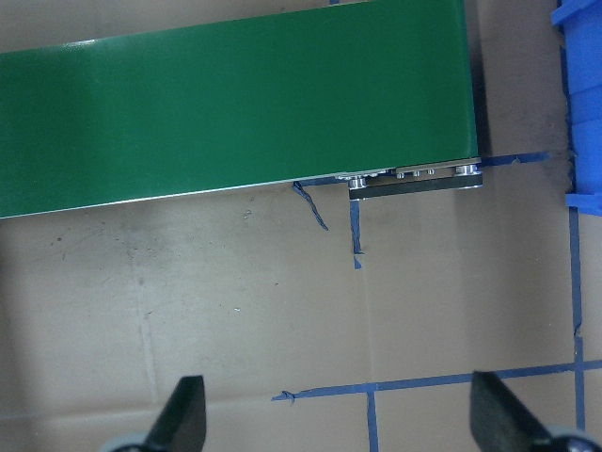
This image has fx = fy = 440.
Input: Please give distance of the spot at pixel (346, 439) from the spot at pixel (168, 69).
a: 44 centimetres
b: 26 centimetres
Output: a
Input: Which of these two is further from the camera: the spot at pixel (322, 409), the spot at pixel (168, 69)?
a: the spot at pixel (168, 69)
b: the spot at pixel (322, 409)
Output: b
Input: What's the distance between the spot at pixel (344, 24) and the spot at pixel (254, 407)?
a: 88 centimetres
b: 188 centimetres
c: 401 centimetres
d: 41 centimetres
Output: d
